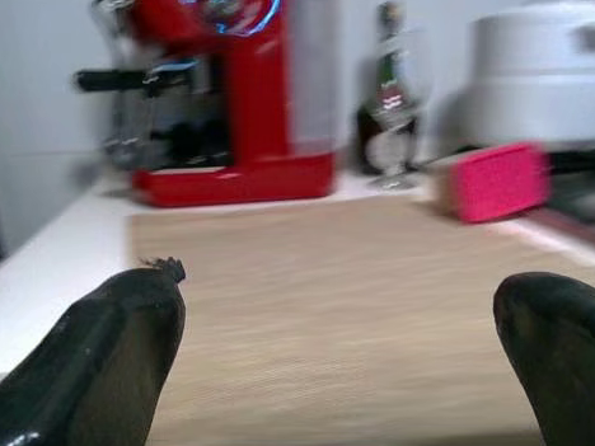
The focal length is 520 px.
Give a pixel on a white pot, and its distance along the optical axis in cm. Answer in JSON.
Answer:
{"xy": [549, 54], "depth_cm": 59.1}

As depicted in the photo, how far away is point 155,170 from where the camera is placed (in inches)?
22.89

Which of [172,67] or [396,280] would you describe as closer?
[396,280]

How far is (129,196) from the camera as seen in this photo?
0.64 meters

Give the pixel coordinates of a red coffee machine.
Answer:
(226, 71)

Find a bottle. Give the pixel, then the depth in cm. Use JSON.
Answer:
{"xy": [379, 108], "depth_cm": 65.5}

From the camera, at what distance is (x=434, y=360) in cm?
26.9

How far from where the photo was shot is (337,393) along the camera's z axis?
0.26 metres

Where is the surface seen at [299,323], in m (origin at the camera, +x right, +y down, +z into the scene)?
(0.001, 0.057, 0.294)

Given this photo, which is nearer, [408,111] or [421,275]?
[421,275]

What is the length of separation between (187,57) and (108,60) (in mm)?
192

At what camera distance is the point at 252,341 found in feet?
0.91

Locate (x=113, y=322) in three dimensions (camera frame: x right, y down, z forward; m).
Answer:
(-0.026, 0.014, 0.073)

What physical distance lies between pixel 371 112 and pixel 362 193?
4.46 inches

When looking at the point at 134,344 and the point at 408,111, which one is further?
the point at 408,111

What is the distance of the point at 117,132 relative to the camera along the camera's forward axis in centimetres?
59.5

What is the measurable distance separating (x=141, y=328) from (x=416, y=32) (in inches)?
30.21

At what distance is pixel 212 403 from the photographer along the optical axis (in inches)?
9.90

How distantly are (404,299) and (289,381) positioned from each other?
0.329 feet

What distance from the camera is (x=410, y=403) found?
0.26 metres
